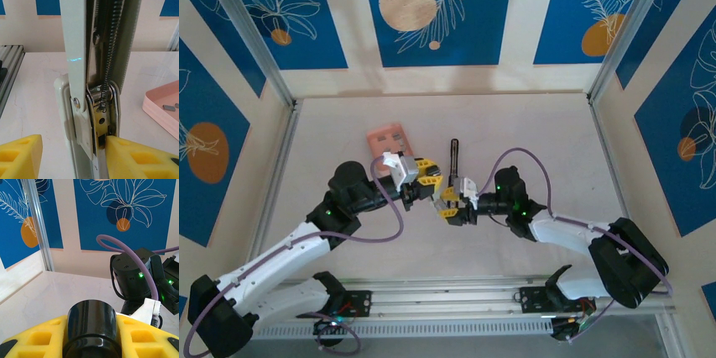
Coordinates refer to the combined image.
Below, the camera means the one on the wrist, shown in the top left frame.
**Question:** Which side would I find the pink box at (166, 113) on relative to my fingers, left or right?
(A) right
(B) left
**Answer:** A

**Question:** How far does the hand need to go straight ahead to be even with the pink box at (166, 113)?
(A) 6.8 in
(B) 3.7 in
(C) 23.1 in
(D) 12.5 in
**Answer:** A

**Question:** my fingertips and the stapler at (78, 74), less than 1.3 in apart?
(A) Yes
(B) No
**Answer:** B

